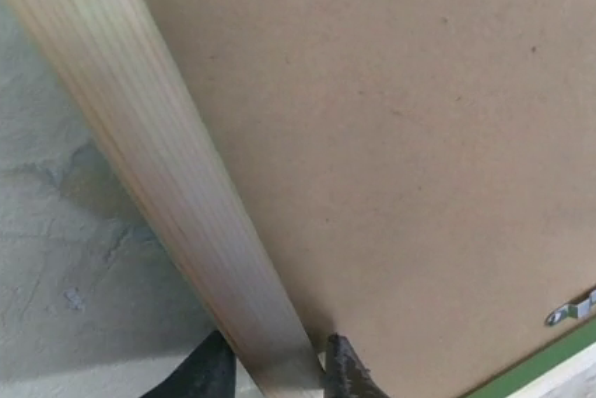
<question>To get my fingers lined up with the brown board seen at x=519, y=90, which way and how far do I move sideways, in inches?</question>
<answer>The left/right displacement of the brown board seen at x=519, y=90 relative to the tool tip is 2.1 inches to the right.</answer>
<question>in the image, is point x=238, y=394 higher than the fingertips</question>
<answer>No.</answer>
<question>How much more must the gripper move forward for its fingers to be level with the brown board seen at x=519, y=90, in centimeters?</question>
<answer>Moving straight along its axis, the tool tip reaches the level of the brown board seen at x=519, y=90 after 3.3 centimeters.</answer>
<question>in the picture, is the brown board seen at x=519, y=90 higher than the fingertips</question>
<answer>Yes.</answer>
